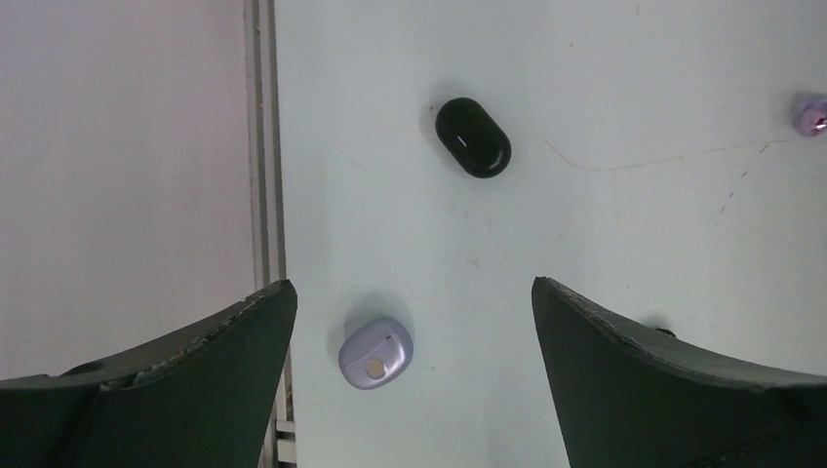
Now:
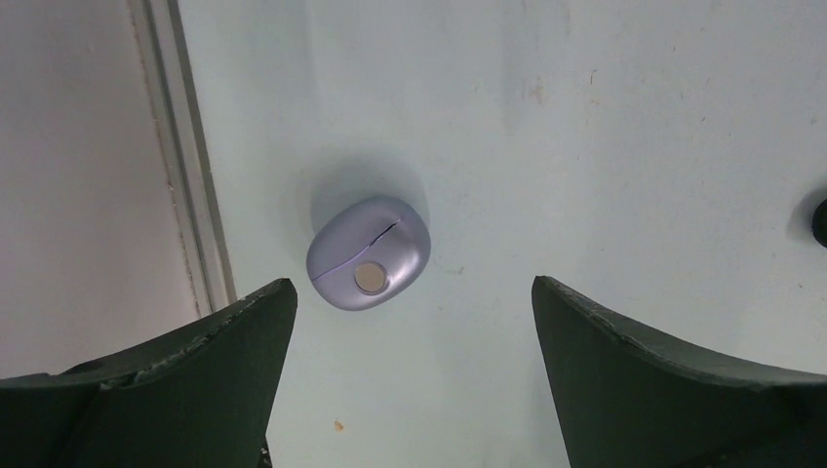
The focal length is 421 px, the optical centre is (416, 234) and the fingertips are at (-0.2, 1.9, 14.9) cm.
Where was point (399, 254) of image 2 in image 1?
[393, 354]
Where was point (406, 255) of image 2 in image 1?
[397, 355]
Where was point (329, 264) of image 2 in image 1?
[350, 359]
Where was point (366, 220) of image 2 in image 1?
[374, 333]
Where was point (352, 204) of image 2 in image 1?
[368, 322]
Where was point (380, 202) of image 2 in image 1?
[383, 322]
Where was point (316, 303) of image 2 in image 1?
[342, 384]
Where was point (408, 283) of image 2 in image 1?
[399, 372]
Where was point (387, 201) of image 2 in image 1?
[387, 321]
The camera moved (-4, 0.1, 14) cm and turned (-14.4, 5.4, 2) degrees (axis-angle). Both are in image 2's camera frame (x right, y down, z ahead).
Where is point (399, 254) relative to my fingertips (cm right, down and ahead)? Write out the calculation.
In image 1: (393, 354)
Lens distortion: small
Corrected for the turn = (393, 354) rotated by (14.4, -5.4, -2) degrees = (357, 247)
Parallax in x = 357 - 399 = -42 px
Pixels from centre = 357 - 416 = -59 px
Depth = (focal length * move right - pixels from centre * move ahead) / parallax = (421 * (-4) - (-59) * 14) / (-42) = (-1684 - (-826)) / (-42) = -858 / (-42) = 20.4 cm
Right of the camera = (x - centre x) * depth / focal length = (399 - 416) * 20.4 / 421 = -0.8 cm
Down from the camera = (y - centre y) * depth / focal length = (254 - 234) * 20.4 / 421 = 1.0 cm
From the fingertips = (right, down, depth) - fingertips = (-0.8, 1.0, 20.4) - (-0.2, 1.9, 14.9) = (-0.6, -0.9, 5.5) cm
Between the fingers? no
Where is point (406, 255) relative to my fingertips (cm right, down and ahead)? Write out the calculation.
In image 1: (397, 355)
Lens distortion: small
Corrected for the turn = (397, 355) rotated by (14.4, -5.4, -2) degrees = (361, 248)
Parallax in x = 361 - 406 = -45 px
Pixels from centre = 361 - 416 = -55 px
Depth = (focal length * move right - pixels from centre * move ahead) / parallax = (421 * (-4) - (-55) * 14) / (-45) = (-1684 - (-770)) / (-45) = -914 / (-45) = 20.3 cm
Right of the camera = (x - centre x) * depth / focal length = (406 - 416) * 20.3 / 421 = -0.5 cm
Down from the camera = (y - centre y) * depth / focal length = (255 - 234) * 20.3 / 421 = 1.0 cm
From the fingertips = (right, down, depth) - fingertips = (-0.5, 1.0, 20.3) - (-0.2, 1.9, 14.9) = (-0.3, -0.9, 5.4) cm
Between the fingers? no
